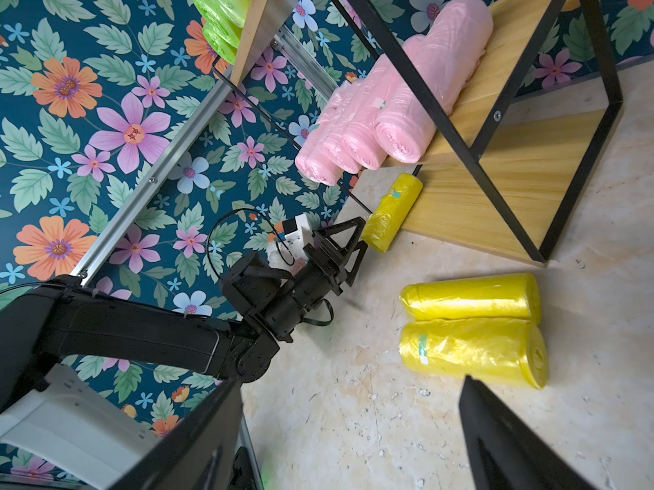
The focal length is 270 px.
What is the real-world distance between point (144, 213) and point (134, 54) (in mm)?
298

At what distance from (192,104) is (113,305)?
476 mm

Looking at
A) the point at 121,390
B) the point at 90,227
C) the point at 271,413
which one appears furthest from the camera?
the point at 121,390

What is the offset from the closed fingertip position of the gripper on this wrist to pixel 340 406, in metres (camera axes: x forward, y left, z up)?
(0.311, -0.015, -0.173)

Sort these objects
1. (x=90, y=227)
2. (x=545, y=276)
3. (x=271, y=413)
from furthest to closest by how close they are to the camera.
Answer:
(x=90, y=227) > (x=271, y=413) > (x=545, y=276)

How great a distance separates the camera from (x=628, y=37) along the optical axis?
323 millimetres

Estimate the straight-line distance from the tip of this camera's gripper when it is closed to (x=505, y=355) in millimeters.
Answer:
196

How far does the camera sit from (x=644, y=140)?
26.4 centimetres

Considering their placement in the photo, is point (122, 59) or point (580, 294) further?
point (122, 59)

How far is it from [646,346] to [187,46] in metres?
0.83

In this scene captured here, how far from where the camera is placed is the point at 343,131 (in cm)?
27.7

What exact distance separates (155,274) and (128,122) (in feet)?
0.99

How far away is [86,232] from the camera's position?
0.58m

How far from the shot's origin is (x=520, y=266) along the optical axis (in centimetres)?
30.2

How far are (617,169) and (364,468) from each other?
0.42 metres

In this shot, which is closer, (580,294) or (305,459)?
(580,294)

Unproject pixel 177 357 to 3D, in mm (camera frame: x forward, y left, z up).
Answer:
(336, 174, -123)

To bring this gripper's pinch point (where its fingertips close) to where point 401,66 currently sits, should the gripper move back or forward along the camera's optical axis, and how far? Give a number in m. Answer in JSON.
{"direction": "forward", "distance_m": 0.071}

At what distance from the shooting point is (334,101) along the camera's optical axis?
40.9 cm

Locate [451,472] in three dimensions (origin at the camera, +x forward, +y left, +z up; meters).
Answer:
(0.259, -0.119, -0.203)

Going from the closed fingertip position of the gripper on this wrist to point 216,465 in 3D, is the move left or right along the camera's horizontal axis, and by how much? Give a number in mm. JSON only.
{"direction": "left", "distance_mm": 39}

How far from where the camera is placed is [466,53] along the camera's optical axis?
22.4cm

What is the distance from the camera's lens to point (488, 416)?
7.3cm

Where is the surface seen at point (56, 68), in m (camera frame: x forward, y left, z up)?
(0.523, 0.490, 0.299)

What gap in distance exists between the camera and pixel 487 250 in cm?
33.9

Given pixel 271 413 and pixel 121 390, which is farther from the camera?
pixel 121 390

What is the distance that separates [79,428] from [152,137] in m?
0.50
